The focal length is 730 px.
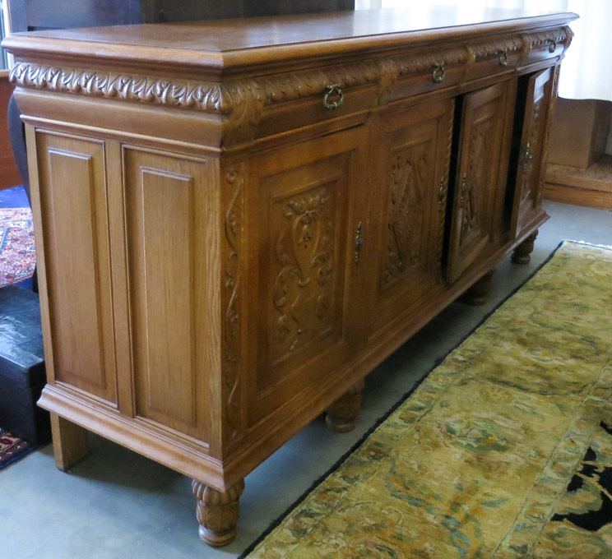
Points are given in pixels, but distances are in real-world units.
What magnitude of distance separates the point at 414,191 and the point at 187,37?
796 millimetres

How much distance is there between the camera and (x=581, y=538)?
146 centimetres

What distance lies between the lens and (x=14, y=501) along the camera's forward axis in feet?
5.04

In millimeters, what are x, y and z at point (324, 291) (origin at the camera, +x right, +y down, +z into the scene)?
(40, 26, 1600)

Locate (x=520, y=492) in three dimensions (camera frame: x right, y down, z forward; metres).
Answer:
(0.47, 0.46, 1.60)

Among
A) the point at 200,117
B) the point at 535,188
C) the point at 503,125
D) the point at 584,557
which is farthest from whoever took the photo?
the point at 535,188

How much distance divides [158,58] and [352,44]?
43 cm

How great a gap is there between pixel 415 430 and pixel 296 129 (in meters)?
0.86

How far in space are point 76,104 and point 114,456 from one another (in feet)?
2.70

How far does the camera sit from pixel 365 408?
75.8 inches

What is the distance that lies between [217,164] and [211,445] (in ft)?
1.72

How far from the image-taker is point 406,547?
4.66 ft

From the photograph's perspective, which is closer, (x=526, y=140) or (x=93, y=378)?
(x=93, y=378)

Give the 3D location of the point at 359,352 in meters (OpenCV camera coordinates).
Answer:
(0.13, 0.18, 1.79)

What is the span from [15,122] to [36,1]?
0.44m

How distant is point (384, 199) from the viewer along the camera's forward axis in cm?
175

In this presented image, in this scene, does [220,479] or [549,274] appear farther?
[549,274]

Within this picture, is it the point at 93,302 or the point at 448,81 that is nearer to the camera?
the point at 93,302

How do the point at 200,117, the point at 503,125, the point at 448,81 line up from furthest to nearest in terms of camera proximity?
the point at 503,125 > the point at 448,81 > the point at 200,117

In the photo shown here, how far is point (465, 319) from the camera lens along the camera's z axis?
2.50 metres

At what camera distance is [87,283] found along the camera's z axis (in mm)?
1443

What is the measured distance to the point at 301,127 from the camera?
1.34 metres

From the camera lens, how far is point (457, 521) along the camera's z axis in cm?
150
